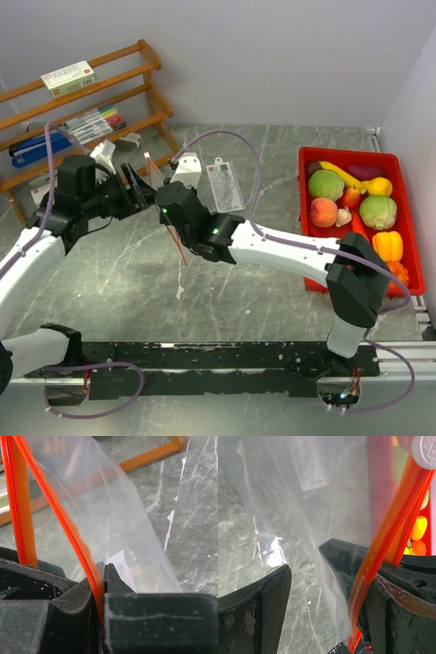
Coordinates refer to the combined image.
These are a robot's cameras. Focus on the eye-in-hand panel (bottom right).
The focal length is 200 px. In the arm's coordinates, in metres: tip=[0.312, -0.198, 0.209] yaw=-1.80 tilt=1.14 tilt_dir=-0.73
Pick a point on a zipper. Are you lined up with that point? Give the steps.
Zipper: pixel (387, 536)
Where the gripper would land if it went straight down: (230, 560)
Offset right in the image: about -0.007 m, ignoring height (the point only appears right of the landing spot because of the viewpoint)
Offset up in the image: about 0.021 m
Image right, in the arm's axes = (cos(yaw), sin(yaw)) = (cos(-1.80), sin(-1.80)) = (-0.227, -0.974)
Image up, in the arm's axes = (-sin(yaw), cos(yaw)) = (0.974, -0.227)
Move = offset right * image right + offset up * image up = -0.007 * (-0.227, -0.974) + 0.021 * (0.974, -0.227) = (0.022, 0.002) m
Target = tip + move = (0.312, -0.198) + (0.022, 0.002) = (0.334, -0.196) m
Length of the move = sqrt(0.022^2 + 0.002^2) = 0.022 m
Lined up (within 0.02 m)? 0.022 >= 0.02, so no
